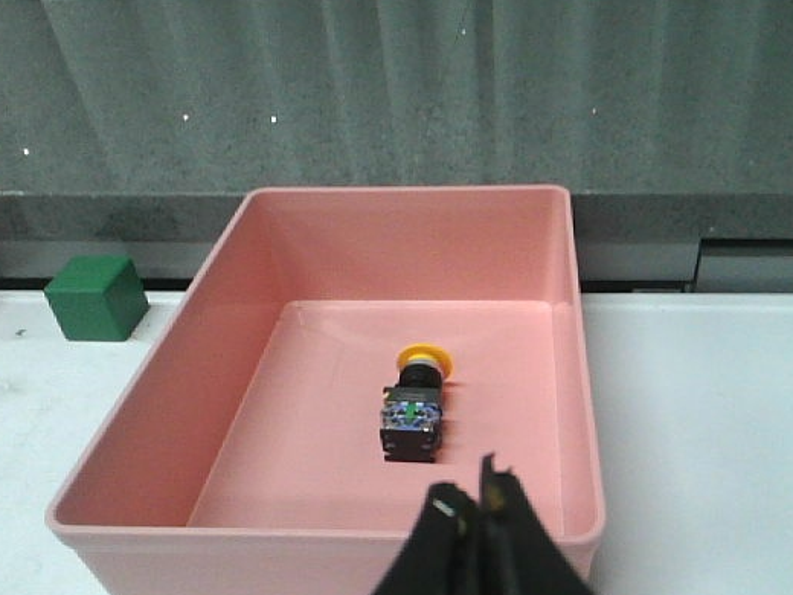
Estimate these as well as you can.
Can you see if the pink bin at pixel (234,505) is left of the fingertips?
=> yes
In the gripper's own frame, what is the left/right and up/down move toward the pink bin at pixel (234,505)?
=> left: 14.0 centimeters and down: 18.3 centimeters
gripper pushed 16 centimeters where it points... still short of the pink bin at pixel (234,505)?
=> yes
